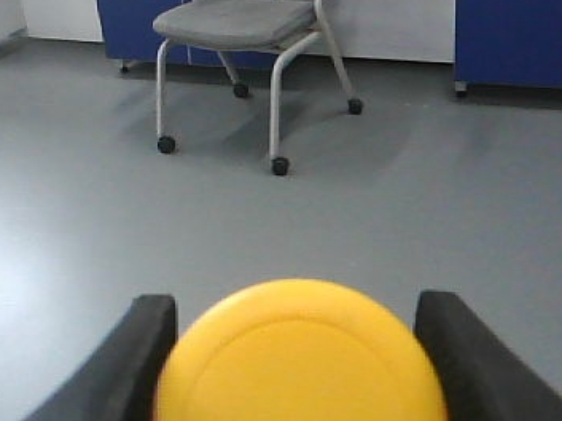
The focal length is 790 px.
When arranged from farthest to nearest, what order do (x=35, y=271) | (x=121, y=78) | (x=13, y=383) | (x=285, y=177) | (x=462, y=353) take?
(x=121, y=78) → (x=285, y=177) → (x=35, y=271) → (x=13, y=383) → (x=462, y=353)

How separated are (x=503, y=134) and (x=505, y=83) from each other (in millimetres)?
297

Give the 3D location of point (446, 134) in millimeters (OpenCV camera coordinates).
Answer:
(554, -253, 2611)

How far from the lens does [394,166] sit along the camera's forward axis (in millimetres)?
2345

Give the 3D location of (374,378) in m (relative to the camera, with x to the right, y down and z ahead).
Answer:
(0.011, 0.019, 0.092)

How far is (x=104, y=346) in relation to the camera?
0.10m

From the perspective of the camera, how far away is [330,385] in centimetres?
9.5

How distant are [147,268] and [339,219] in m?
0.52

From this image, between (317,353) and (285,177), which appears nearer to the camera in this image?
(317,353)

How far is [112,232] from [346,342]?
84.80 inches

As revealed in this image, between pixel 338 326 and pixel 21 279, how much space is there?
80.44 inches

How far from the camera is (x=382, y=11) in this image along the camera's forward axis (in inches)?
123.95

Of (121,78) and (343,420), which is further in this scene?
(121,78)

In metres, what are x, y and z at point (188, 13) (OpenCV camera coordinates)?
(-0.306, -0.653, 2.582)

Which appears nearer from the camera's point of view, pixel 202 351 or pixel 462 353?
pixel 462 353

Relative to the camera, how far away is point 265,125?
2.75m

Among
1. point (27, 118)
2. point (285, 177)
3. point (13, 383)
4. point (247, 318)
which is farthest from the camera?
point (27, 118)

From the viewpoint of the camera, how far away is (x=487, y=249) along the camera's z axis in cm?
191.2

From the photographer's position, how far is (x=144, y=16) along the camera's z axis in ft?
10.36

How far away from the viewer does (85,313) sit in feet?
6.17

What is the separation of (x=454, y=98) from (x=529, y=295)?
127.9cm

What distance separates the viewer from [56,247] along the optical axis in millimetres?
2147

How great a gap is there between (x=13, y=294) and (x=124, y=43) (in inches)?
61.66
